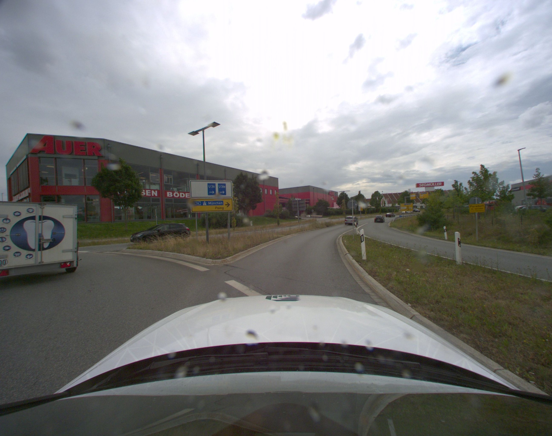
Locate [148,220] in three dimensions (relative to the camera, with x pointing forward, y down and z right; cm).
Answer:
(3086, 59, -1964)

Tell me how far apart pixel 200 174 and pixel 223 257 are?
1361 inches

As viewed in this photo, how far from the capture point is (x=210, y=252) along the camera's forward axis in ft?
28.1

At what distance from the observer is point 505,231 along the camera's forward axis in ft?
52.3

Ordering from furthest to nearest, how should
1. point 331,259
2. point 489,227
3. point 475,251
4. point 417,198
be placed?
point 417,198, point 489,227, point 475,251, point 331,259

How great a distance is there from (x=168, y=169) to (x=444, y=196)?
136 ft

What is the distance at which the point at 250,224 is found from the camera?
3872 centimetres

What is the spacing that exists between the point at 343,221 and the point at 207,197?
36.6 meters

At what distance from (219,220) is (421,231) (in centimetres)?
2645

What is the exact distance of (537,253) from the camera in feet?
31.3

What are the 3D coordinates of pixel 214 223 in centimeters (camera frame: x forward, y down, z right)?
(3074, 96, -973)

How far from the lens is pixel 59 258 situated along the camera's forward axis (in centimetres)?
540

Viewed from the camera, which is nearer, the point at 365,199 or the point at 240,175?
the point at 240,175

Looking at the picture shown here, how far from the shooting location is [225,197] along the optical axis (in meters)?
11.0

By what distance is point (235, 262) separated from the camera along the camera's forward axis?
7455 mm

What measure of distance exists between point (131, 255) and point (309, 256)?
856 centimetres

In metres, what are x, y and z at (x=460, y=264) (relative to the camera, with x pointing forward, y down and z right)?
(6.08, 1.38, 5.31)

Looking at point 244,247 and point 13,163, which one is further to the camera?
point 13,163

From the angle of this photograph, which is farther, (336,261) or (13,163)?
(13,163)

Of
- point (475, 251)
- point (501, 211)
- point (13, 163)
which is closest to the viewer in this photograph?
point (475, 251)

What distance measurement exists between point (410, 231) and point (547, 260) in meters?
17.0

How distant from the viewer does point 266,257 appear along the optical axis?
8.16 metres

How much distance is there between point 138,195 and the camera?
2308cm
